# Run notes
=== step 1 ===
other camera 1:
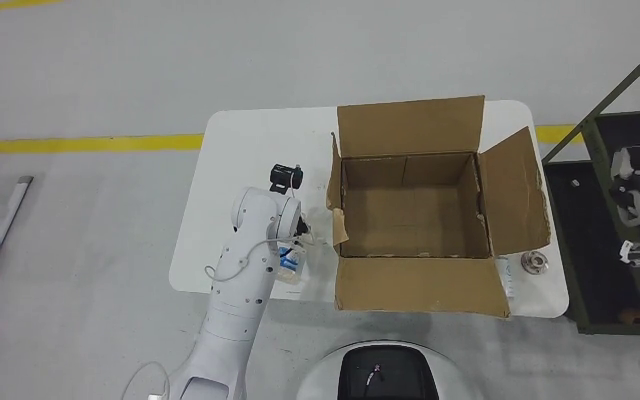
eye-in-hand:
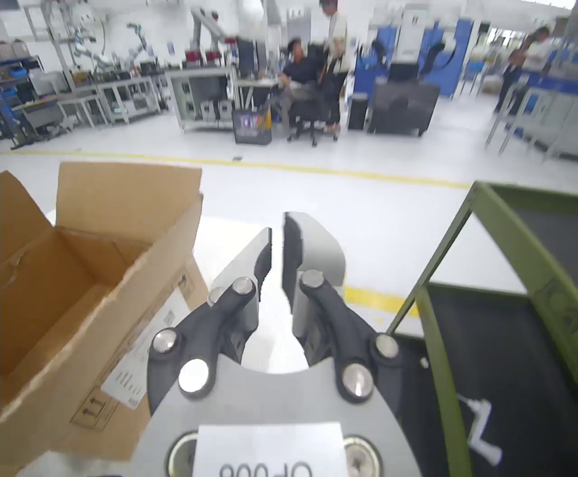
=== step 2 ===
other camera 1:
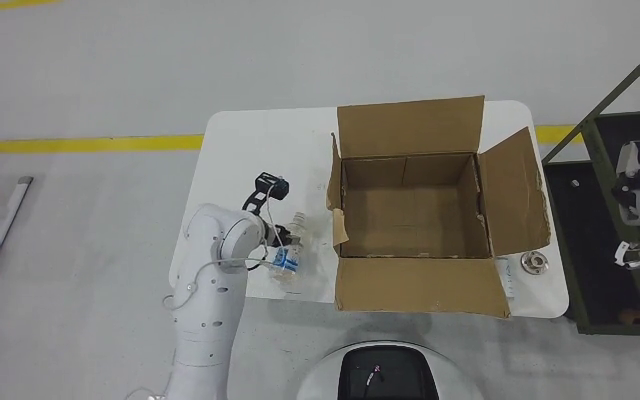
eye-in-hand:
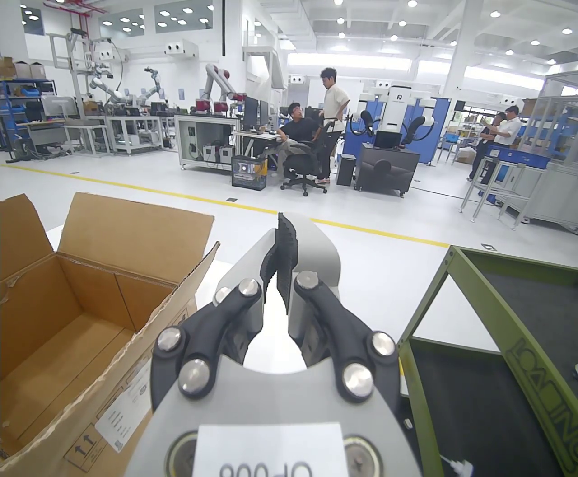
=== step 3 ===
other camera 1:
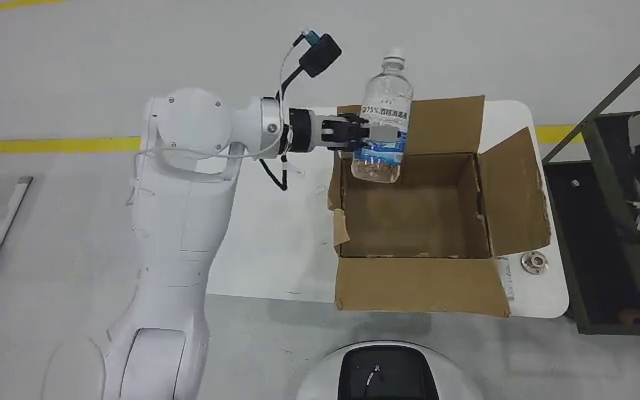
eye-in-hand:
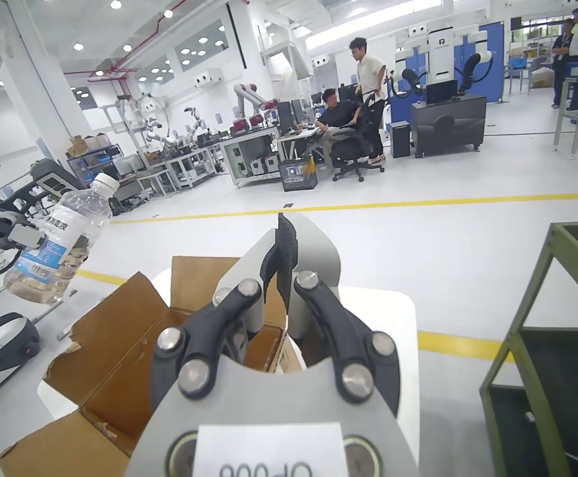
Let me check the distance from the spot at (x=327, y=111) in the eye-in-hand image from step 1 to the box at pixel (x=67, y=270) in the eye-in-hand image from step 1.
~10.2 feet
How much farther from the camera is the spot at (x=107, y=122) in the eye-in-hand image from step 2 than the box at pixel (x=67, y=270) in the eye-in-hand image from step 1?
12.0 feet
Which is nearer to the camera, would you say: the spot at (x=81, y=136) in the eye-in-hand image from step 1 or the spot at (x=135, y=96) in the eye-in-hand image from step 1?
the spot at (x=81, y=136) in the eye-in-hand image from step 1
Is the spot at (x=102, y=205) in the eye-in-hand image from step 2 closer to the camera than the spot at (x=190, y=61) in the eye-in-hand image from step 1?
yep
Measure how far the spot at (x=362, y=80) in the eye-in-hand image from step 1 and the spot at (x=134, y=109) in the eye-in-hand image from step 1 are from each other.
~14.4 feet
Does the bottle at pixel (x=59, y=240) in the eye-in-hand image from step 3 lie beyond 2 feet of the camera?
nope
